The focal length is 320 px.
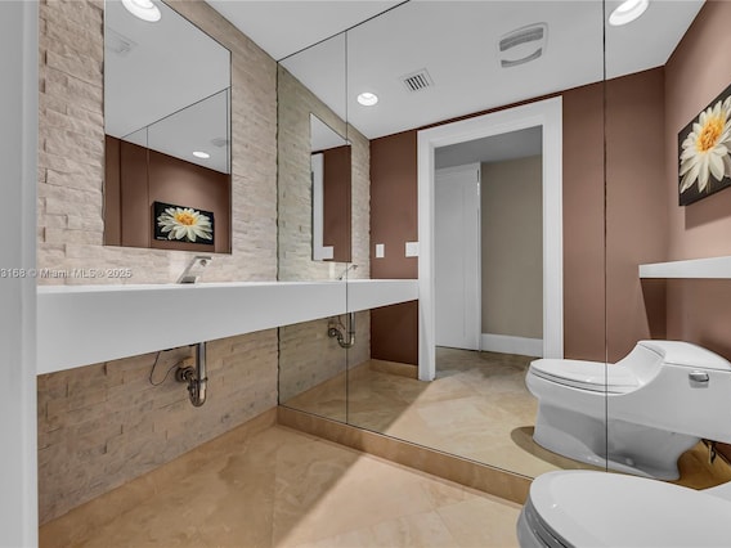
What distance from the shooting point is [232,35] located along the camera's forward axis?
167 centimetres

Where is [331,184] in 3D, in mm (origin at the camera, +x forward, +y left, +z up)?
(2064, 214, 578)

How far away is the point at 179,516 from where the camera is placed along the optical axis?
3.96ft

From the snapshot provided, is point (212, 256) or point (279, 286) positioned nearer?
point (279, 286)

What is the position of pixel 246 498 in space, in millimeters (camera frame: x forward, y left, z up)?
(1299, 475, -904)

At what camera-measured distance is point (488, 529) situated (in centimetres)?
111

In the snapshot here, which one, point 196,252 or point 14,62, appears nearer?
point 14,62

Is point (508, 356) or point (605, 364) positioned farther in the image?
point (508, 356)

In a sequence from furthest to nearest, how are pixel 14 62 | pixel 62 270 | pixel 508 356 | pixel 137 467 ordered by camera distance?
pixel 508 356
pixel 137 467
pixel 62 270
pixel 14 62

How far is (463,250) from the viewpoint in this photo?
1745 millimetres

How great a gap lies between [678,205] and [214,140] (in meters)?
1.92

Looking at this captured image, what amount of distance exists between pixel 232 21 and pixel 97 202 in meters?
1.17

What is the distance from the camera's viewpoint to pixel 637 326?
112 centimetres

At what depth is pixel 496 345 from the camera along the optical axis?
161 centimetres

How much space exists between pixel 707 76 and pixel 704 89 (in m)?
0.04

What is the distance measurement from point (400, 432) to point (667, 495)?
107 centimetres

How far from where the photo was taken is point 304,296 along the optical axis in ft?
4.31

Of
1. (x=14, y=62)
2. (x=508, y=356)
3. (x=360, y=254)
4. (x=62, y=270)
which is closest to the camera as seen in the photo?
(x=14, y=62)

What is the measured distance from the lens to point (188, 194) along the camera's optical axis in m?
1.50

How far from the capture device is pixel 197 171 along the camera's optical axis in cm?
153

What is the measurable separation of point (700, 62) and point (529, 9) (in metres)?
0.72

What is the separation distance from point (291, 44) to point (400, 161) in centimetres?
88

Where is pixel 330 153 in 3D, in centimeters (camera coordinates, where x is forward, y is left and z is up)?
(203, 22, 76)
